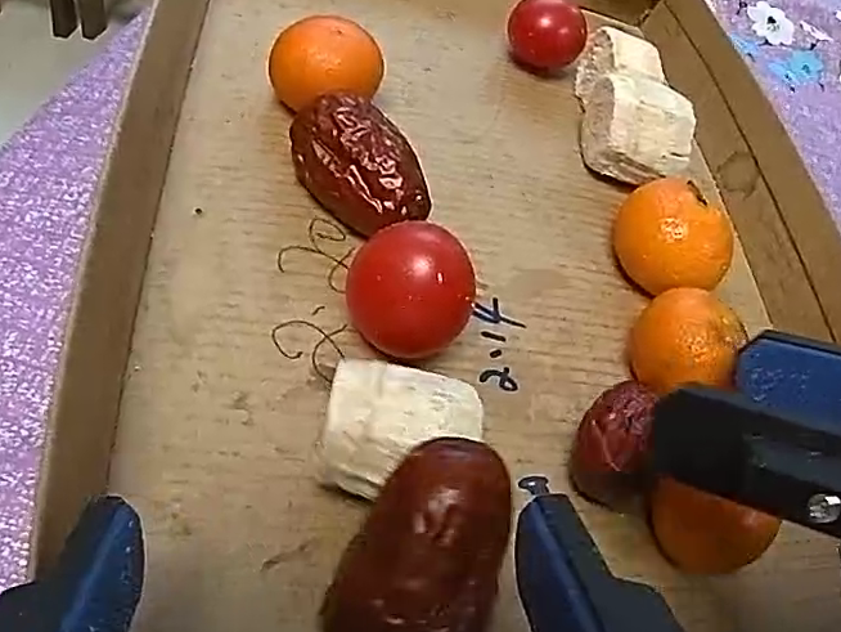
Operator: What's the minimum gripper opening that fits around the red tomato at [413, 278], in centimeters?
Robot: Somewhere near 3.0 cm.
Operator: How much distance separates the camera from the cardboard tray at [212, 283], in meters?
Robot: 0.193 m.
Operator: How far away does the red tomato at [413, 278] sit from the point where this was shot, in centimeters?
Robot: Its depth is about 16.8 cm.
